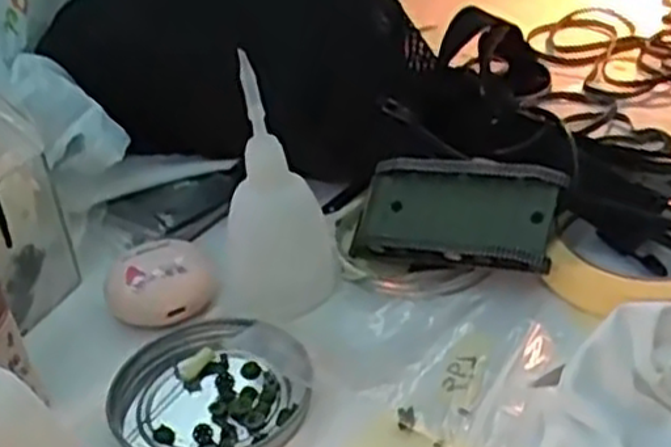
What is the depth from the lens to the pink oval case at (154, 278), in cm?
40.4
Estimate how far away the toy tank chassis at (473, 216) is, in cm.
39.8
